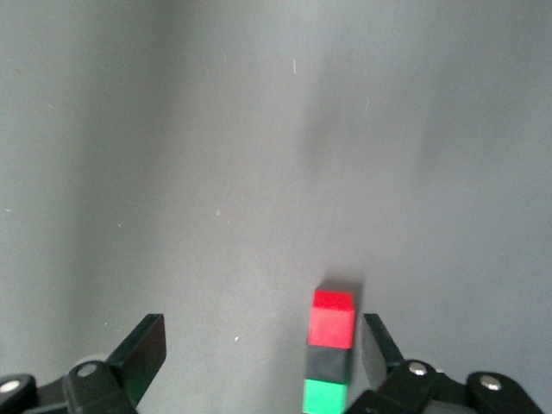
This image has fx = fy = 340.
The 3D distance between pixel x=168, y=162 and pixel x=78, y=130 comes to 3.9 in.
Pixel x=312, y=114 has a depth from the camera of 11.6 in.
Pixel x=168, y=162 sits 12.6 in from the camera.
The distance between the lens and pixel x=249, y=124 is 11.9 in.
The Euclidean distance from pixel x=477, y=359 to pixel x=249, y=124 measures 11.7 in.
